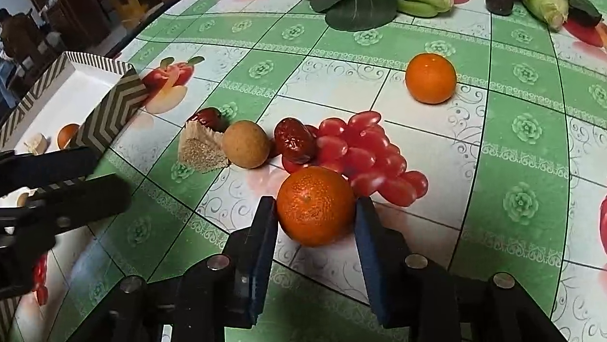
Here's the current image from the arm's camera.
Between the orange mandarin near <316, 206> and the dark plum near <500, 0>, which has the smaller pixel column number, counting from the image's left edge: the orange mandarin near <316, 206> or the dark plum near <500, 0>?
The orange mandarin.
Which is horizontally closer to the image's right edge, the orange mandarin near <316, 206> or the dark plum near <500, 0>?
The dark plum.
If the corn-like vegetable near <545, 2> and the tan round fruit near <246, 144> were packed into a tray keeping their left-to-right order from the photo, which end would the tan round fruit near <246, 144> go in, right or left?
Left.
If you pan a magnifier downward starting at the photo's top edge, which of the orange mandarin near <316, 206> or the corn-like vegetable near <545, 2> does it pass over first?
The corn-like vegetable.
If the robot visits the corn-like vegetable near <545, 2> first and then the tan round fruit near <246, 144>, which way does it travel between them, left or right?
Left.
